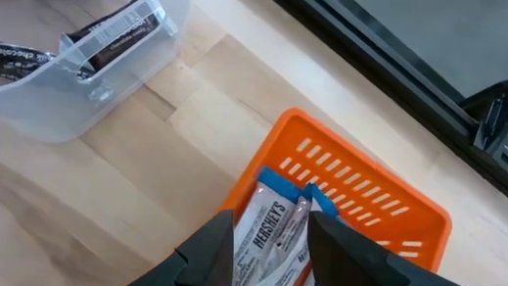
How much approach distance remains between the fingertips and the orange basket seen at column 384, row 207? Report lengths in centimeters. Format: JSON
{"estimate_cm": 8}
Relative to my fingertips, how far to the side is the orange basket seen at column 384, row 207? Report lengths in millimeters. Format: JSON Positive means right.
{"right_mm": 71}
